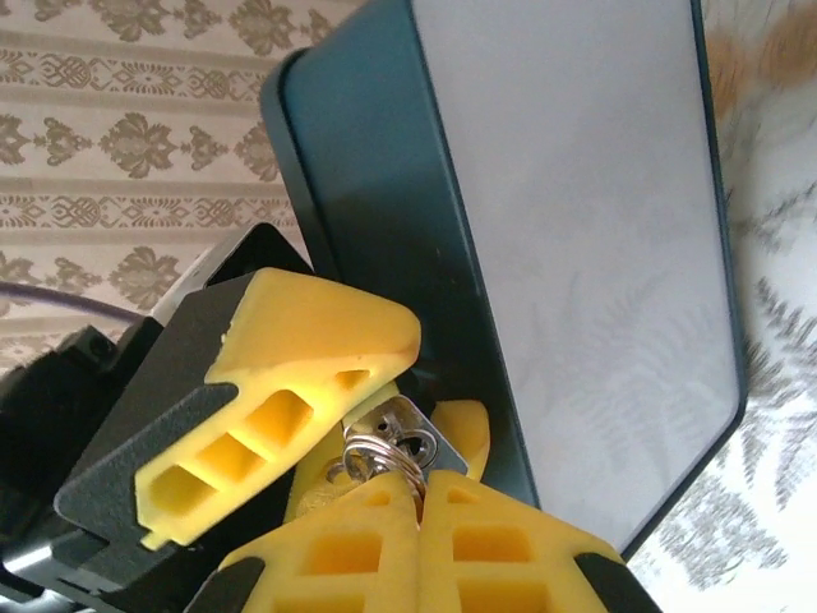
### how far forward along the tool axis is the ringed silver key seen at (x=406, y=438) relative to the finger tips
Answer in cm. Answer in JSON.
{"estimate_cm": 0.8}

